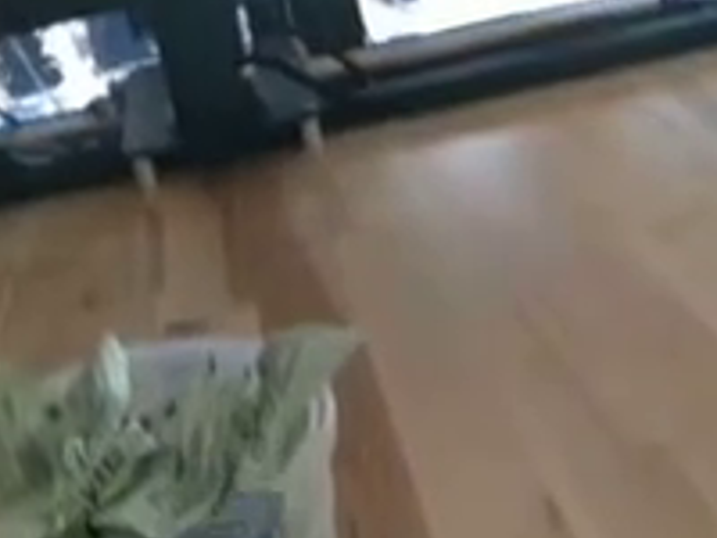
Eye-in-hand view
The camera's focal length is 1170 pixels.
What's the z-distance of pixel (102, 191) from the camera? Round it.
I'd say 0.74 metres.
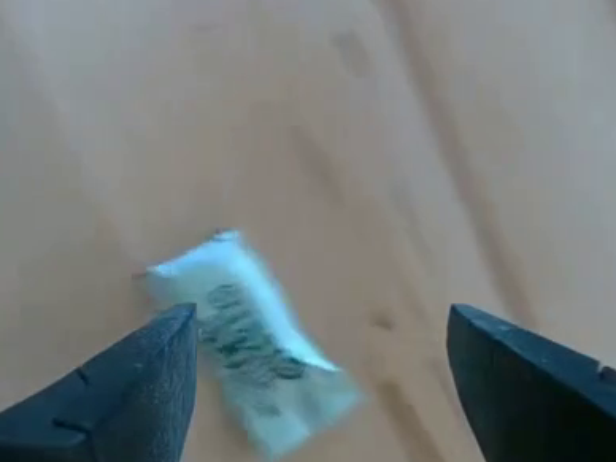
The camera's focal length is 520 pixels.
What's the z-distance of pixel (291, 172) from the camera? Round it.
I'd say 0.14 metres.
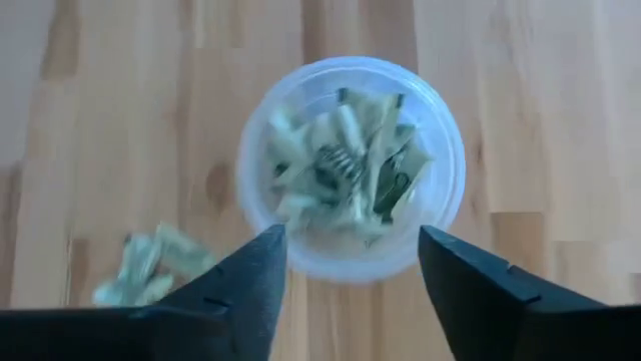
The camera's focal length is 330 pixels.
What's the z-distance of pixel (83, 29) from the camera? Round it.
I'd say 0.26 metres.
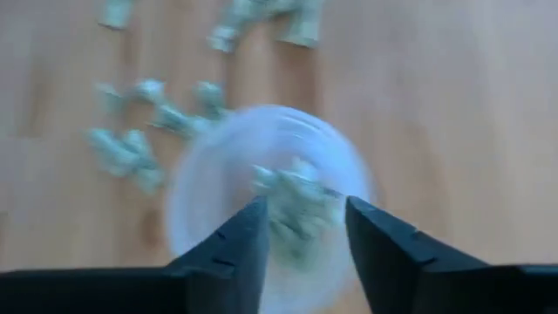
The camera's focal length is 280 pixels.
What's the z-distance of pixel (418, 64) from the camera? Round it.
I'd say 0.24 metres.
